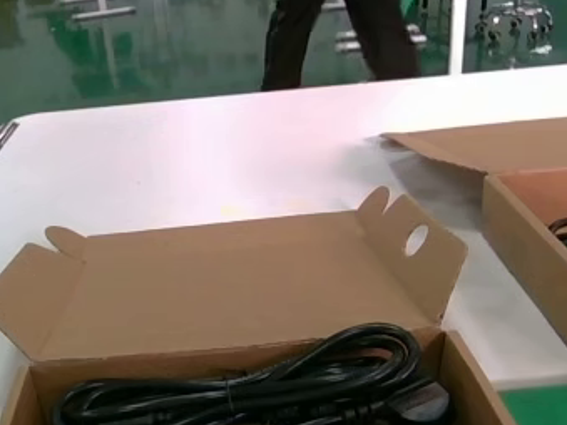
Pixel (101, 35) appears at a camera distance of 178.1 in.
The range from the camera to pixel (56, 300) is 17.1 in.
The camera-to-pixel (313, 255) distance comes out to 19.8 in.
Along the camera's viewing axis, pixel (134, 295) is 17.7 in out.
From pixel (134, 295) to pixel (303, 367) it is 5.6 in.
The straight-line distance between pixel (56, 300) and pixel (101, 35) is 174.7 in.
